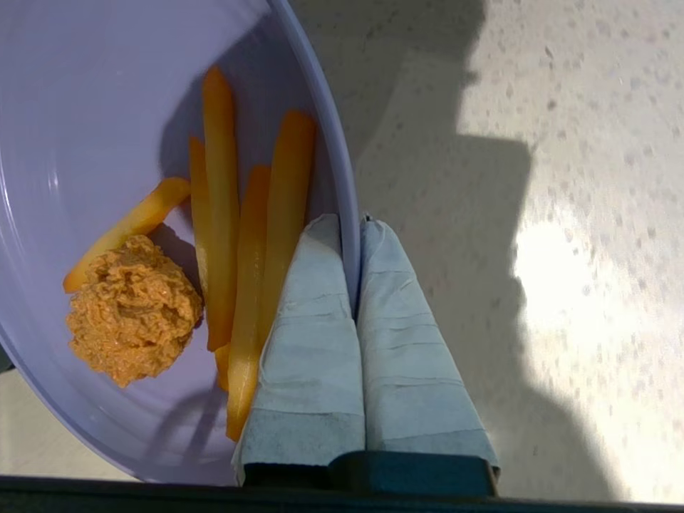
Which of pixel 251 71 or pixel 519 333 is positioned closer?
pixel 251 71

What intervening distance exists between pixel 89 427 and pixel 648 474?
25.8 centimetres

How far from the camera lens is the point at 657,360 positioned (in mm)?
215

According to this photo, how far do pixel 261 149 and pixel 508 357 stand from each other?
15.7cm

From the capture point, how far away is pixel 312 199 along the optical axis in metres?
0.140

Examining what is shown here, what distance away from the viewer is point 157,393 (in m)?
0.196

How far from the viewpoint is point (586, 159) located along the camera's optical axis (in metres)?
0.205

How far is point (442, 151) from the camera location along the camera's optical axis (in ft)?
0.704

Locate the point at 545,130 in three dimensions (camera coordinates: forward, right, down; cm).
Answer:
(20.7, 8.8, -5.5)

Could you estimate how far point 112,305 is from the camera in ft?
0.530

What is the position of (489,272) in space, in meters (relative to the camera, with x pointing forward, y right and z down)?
(0.224, 0.069, 0.008)

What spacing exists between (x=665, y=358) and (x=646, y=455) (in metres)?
0.049

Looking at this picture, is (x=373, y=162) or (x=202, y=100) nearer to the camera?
(x=202, y=100)

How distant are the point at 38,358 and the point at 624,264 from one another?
10.36 inches

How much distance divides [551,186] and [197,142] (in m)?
0.152

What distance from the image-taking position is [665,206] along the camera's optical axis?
202mm

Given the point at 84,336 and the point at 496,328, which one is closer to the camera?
the point at 84,336

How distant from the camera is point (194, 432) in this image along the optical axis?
19.3 cm

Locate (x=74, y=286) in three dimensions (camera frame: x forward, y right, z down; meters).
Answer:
(0.181, -0.112, 0.013)

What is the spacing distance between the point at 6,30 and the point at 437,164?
18.6cm

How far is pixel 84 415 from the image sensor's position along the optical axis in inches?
7.58
